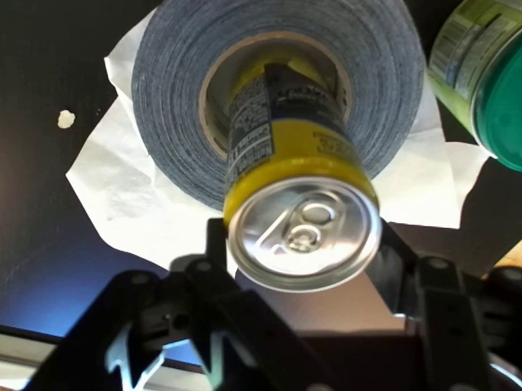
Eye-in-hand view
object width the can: 48 millimeters
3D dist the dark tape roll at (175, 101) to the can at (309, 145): 108 millimeters
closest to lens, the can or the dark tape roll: the can
